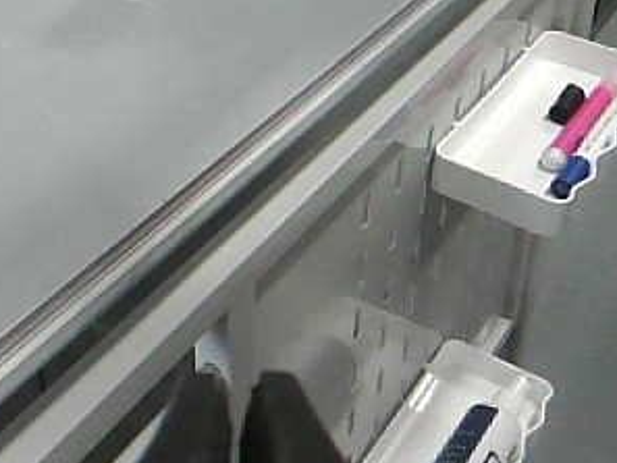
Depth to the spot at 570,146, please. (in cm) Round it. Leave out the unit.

65

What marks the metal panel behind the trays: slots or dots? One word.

Slots

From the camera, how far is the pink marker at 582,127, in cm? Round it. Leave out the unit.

67

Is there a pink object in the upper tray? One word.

Yes

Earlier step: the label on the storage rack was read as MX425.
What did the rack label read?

The rack label read MX425.

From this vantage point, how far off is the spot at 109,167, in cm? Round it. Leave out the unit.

32

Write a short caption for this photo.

Two white trays holding markers hang from a slotted metal panel below a grey surface.

